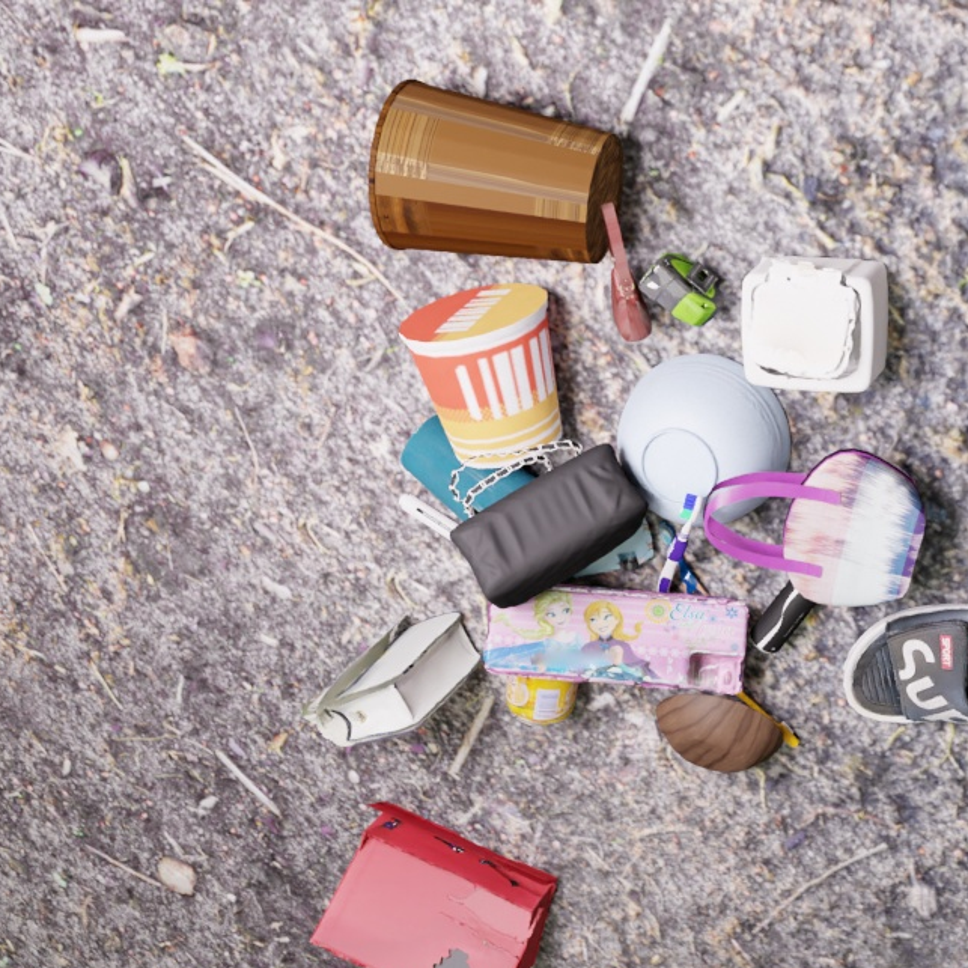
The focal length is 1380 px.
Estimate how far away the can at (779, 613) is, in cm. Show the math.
Opposite edges: (801, 595), (756, 650)
True size: about 6.2 cm
Size in the image = sqrt((801 - 756)^2 + (650 - 595)^2) = 71 px
Depth = focal length * true size / size in the image = 1380 * 6.2 / 71 = 120.5 cm
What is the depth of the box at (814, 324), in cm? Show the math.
Opposite edges: (740, 324), (888, 324)
True size: about 11.3 cm
Size in the image = 888 - 740 = 148 px
Depth = focal length * true size / size in the image = 1380 * 11.3 / 148 = 105.4 cm
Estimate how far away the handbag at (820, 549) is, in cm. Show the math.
Opposite edges: (702, 528), (925, 528)
True size: about 17.9 cm
Size in the image = 925 - 702 = 223 px
Depth = focal length * true size / size in the image = 1380 * 17.9 / 223 = 110.8 cm
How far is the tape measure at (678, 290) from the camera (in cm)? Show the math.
Opposite edges: (645, 271), (714, 314)
True size: about 6.4 cm
Size in the image = sqrt((714 - 645)^2 + (314 - 271)^2) = 81 px
Depth = focal length * true size / size in the image = 1380 * 6.4 / 81 = 109.0 cm
